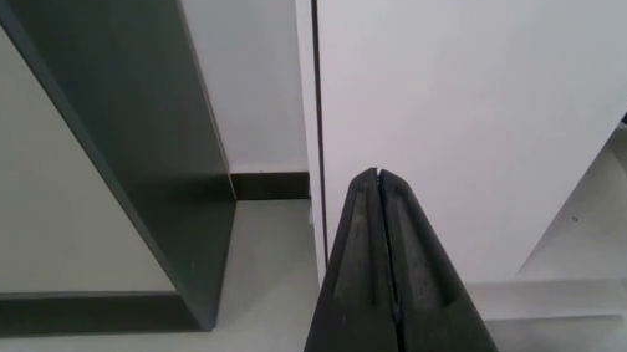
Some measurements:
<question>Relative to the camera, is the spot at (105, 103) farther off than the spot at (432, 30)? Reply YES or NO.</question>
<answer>YES</answer>
